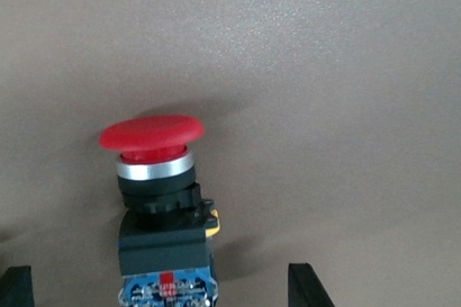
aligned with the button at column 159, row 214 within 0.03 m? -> yes
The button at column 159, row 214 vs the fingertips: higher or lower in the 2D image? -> higher
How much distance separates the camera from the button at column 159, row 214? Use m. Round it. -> approximately 0.17 m
